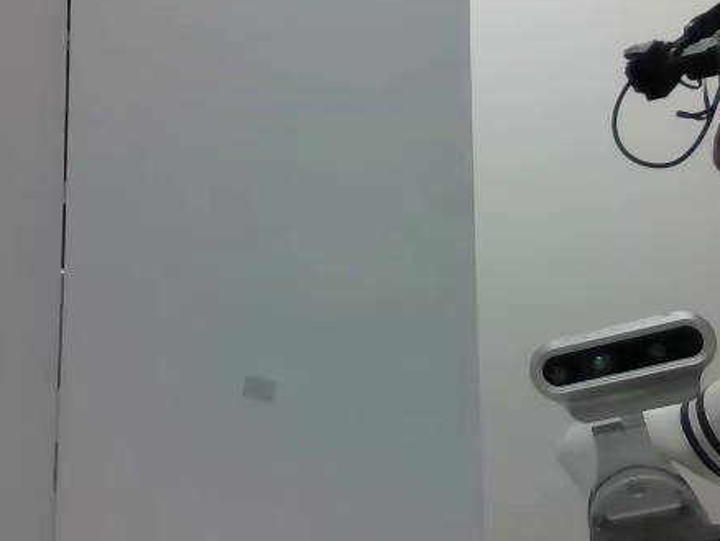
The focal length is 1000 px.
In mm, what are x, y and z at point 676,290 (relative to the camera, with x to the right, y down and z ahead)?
(722, 45, 2374)

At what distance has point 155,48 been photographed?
1.009 metres

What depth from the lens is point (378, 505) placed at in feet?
3.022

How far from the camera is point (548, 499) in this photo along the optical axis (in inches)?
92.49

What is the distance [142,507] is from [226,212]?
11.49 inches

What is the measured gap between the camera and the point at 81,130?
3.284 ft

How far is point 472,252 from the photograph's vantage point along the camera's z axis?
95.0 centimetres

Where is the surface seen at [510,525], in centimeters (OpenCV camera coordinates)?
(34.3, 58.6, 235.5)

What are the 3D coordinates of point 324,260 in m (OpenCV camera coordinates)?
(-0.034, -0.009, 0.960)

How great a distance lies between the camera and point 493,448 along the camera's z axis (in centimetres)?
238.1

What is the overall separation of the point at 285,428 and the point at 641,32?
1823 millimetres

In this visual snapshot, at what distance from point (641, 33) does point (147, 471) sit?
1.892 m

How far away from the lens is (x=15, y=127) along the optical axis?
0.915 meters

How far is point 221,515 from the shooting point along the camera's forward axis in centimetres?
93.0

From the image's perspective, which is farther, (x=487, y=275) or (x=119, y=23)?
(x=487, y=275)

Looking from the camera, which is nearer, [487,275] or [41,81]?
[41,81]

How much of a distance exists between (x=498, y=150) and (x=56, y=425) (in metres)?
1.688

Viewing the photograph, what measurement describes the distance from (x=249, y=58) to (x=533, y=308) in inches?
60.47

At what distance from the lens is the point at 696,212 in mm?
2385

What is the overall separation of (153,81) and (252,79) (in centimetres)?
10.2
